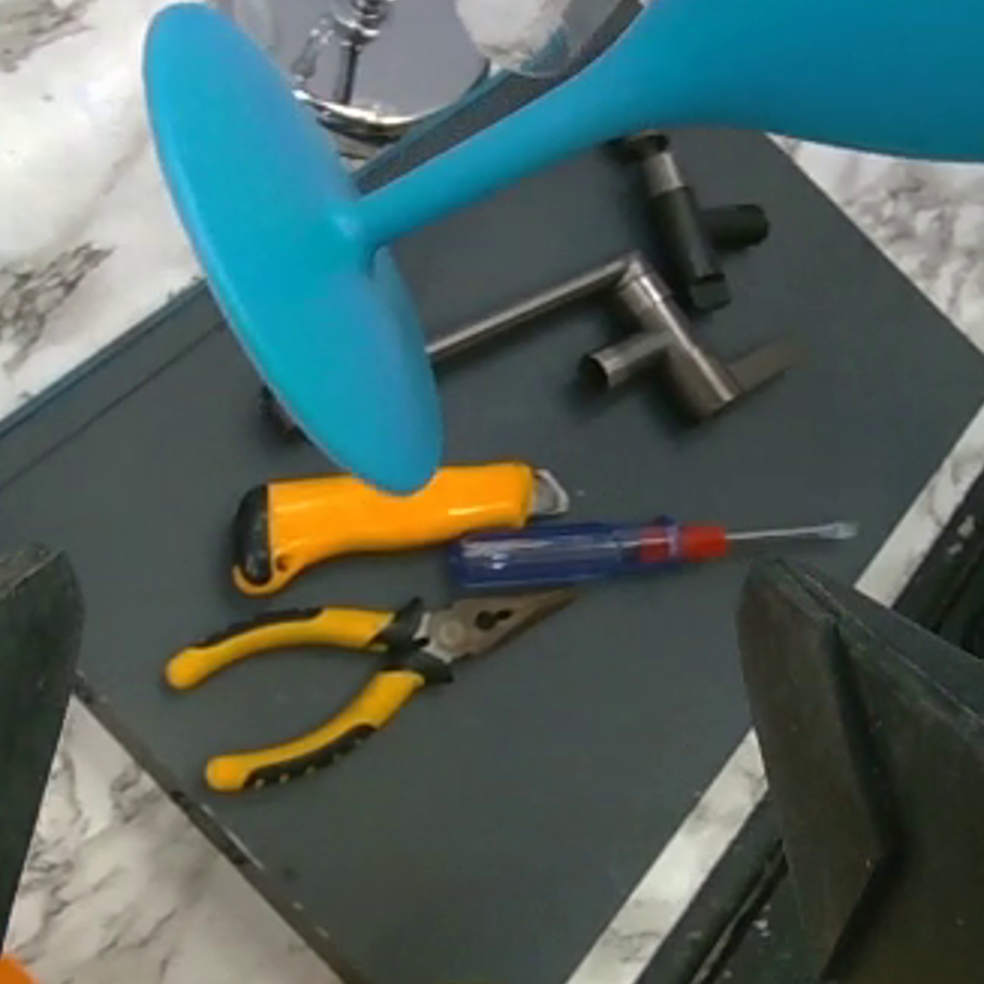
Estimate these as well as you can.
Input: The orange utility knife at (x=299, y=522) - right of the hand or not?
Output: nope
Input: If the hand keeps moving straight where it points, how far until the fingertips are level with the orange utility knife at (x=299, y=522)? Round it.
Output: around 17 cm
